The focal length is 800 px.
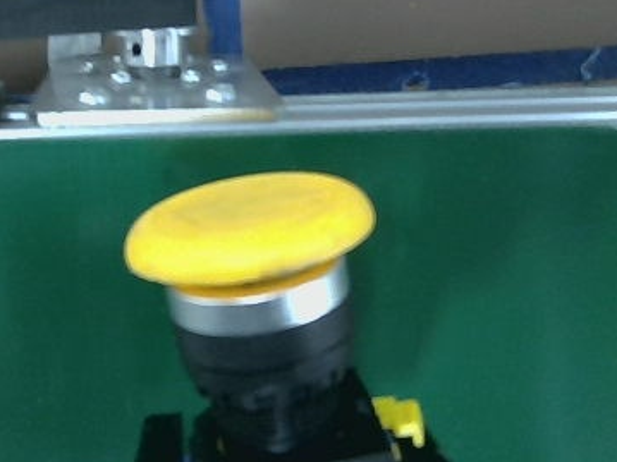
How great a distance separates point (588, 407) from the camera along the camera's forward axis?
191mm

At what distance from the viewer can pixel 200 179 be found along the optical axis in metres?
0.150

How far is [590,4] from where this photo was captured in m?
0.232

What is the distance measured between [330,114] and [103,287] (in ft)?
0.185

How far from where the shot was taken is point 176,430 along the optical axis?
6.02 inches

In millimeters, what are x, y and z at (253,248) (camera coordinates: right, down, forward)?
(-9, 3, 125)

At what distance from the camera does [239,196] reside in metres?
0.139

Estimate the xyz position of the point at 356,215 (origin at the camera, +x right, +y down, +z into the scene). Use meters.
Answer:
(0.008, -0.003, 0.135)

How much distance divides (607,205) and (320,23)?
89mm

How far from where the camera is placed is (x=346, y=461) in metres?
0.134

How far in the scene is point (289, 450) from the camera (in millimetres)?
136

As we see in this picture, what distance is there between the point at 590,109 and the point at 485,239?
0.110 ft

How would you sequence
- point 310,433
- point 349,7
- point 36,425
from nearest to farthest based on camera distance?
point 310,433 → point 36,425 → point 349,7

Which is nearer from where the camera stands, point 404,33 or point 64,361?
point 64,361

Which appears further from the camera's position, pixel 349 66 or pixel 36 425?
pixel 349 66

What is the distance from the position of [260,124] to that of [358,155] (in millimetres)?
20

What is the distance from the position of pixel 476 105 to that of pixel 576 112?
19mm

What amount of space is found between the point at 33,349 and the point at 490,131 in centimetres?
10.0

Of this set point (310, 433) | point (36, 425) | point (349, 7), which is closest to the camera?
point (310, 433)

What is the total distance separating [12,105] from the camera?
0.487ft

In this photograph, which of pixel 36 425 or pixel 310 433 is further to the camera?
pixel 36 425

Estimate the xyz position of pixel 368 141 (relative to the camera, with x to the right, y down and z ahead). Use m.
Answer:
(0.012, -0.017, 0.155)

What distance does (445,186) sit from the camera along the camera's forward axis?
0.533 ft
